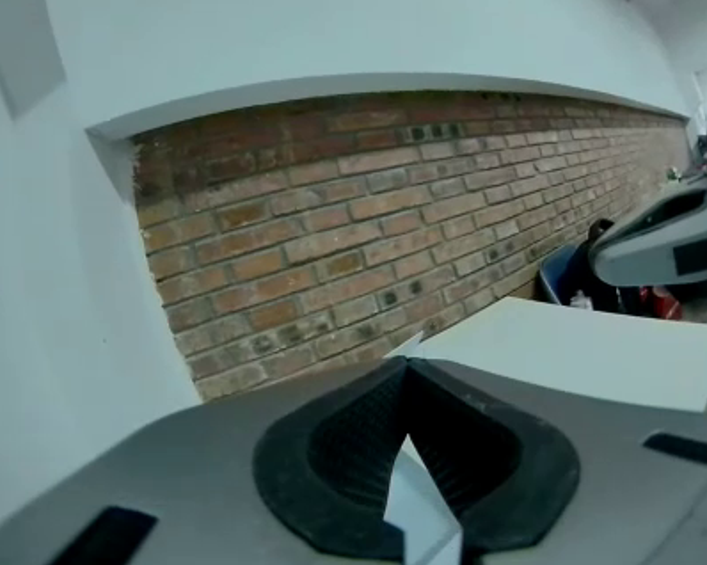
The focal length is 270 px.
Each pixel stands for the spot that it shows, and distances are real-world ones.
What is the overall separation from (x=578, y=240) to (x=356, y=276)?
958mm

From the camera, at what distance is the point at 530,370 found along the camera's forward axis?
1.458 ft

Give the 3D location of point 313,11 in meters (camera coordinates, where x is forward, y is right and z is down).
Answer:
(0.401, -0.113, -0.569)

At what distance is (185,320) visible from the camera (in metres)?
0.579

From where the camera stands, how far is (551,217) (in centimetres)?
81.9

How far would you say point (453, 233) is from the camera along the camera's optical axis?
71.6cm

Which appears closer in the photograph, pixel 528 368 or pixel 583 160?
pixel 528 368

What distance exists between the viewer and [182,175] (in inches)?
21.11

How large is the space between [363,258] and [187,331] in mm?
442

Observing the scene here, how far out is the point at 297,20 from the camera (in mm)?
399

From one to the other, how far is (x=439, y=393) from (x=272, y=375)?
2.039 feet

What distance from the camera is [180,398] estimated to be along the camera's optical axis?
0.537 metres

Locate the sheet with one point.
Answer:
(425, 526)

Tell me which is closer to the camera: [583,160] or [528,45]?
[528,45]

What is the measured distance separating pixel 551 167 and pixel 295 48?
0.986 metres

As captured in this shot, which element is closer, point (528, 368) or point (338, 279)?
point (528, 368)

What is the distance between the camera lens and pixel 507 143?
736 mm

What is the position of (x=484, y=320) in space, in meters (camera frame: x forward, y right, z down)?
(0.701, 0.360, 0.117)
